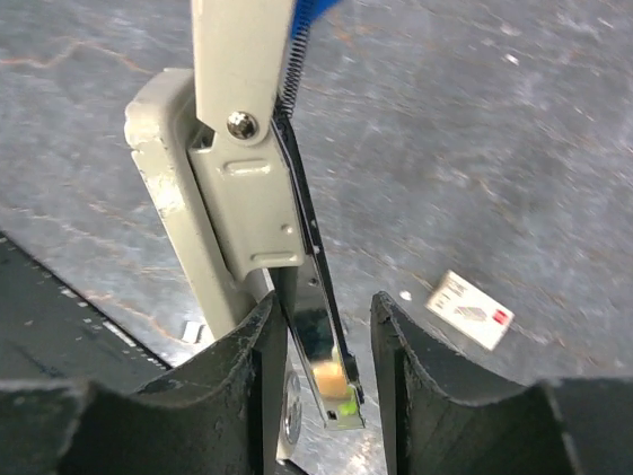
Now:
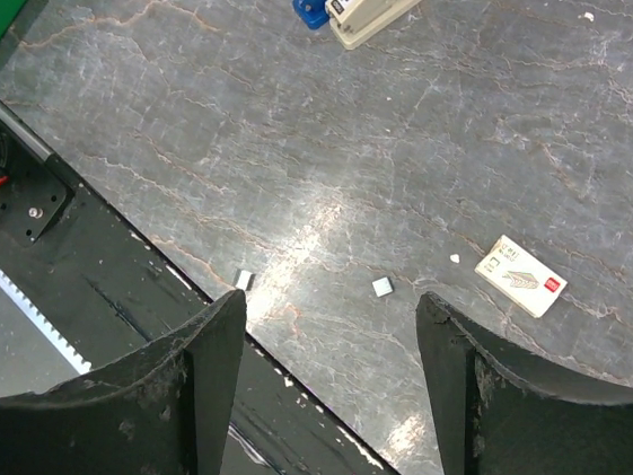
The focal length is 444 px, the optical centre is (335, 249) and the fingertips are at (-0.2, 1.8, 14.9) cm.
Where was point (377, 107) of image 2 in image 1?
[319, 149]
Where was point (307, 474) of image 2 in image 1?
out of view
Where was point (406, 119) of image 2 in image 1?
[348, 159]
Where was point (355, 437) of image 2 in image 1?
out of view
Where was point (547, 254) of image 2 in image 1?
[493, 286]
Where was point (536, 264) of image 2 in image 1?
[483, 297]
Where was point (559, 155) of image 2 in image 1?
[496, 190]
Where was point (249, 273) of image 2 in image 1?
[198, 324]
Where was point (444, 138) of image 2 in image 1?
[386, 177]
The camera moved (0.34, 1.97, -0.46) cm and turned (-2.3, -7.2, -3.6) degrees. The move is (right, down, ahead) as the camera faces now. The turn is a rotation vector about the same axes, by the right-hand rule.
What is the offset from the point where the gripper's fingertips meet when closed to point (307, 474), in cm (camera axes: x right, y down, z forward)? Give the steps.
Same point in image 1: out of view, so can't triangulate
Depth ≈ 33.9 cm
Right of the camera = (x - centre x) · depth / focal length = (307 - 335) · 33.9 / 444 = -2.1 cm
Down from the camera = (y - centre y) · depth / focal length = (474 - 249) · 33.9 / 444 = 17.2 cm
From the fingertips = (right, down, depth) - fingertips = (-2.1, 17.2, 33.9) - (-0.2, 1.8, 14.9) = (-1.9, 15.4, 19.0) cm
Would closing now pinch that exact spot? no
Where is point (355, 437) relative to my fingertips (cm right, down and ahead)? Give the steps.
Same point in image 1: out of view, so can't triangulate
Depth ≈ 33.5 cm
Right of the camera = (x - centre x) · depth / focal length = (355 - 335) · 33.5 / 444 = 1.5 cm
Down from the camera = (y - centre y) · depth / focal length = (437 - 249) · 33.5 / 444 = 14.2 cm
From the fingertips = (right, down, depth) - fingertips = (1.5, 14.2, 33.5) - (-0.2, 1.8, 14.9) = (1.7, 12.4, 18.6) cm
Would closing now pinch that exact spot? no
